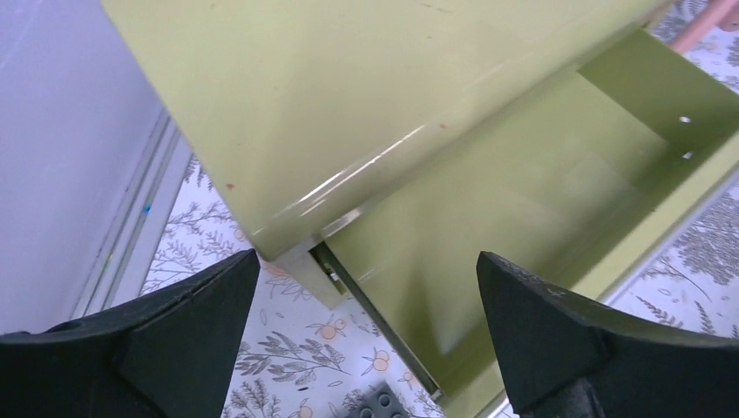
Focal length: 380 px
**Question:** Taking depth into account, what's the distance between the spot at (x=614, y=193) and the spot at (x=194, y=246)?
(1) 0.69 m (2) 0.33 m (3) 0.23 m (4) 0.48 m
**Answer:** 2

**Question:** Taking depth into account, what's the distance between the spot at (x=450, y=287) and the spot at (x=33, y=118)?
(1) 0.36 m (2) 0.07 m (3) 0.16 m
**Answer:** 1

**Question:** Taking depth into account, what's the distance between the spot at (x=647, y=323) and the spot at (x=703, y=183)?
(1) 0.16 m (2) 0.09 m
**Answer:** 1

**Question:** What's the z-distance of the spot at (x=450, y=287) from the camera?
(1) 0.23 m (2) 0.34 m
**Answer:** 1

**Question:** I'm checking: the spot at (x=194, y=246) further than 0.15 m from the camera?
(1) No (2) Yes
**Answer:** 2

**Question:** distance camera the spot at (x=647, y=323)
(1) 0.02 m (2) 0.04 m (3) 0.08 m
**Answer:** 3

**Question:** The spot at (x=434, y=174) — depth?
(1) 0.25 m (2) 0.12 m (3) 0.06 m
**Answer:** 1

